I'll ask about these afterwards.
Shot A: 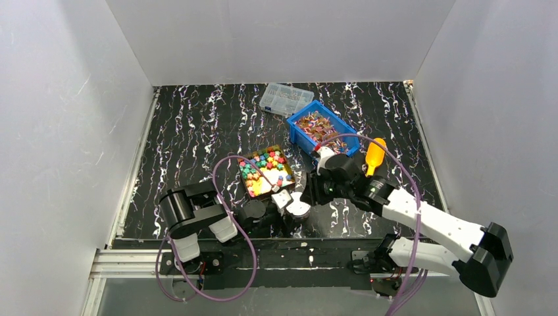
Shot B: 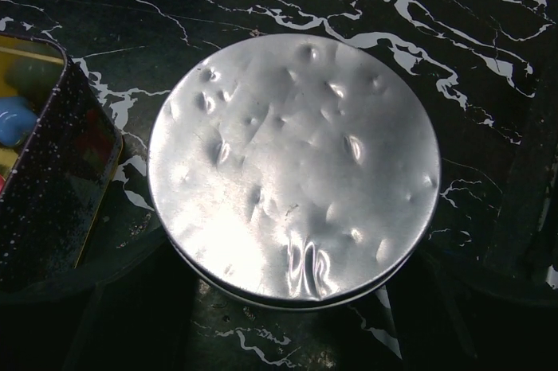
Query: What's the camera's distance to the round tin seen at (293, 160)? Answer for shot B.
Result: 9.1 centimetres
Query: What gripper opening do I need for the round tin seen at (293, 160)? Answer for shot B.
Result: 7.6 centimetres
